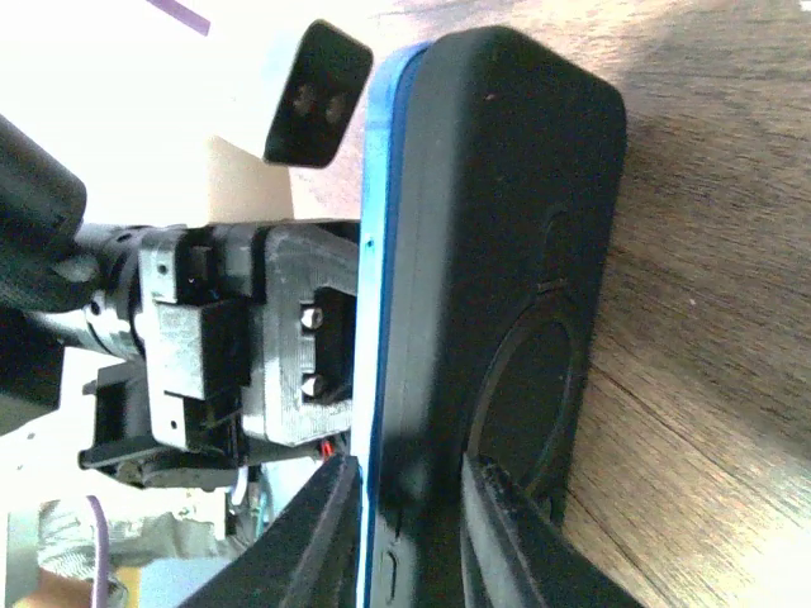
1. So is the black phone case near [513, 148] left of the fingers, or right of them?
Confirmed: right.
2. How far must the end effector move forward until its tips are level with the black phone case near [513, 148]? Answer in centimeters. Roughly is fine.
About 2 centimeters, forward only.
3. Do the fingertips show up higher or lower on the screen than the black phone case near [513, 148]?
In the photo, the fingertips appear lower than the black phone case near [513, 148].
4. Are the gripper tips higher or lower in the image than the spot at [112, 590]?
The gripper tips are higher in the image.
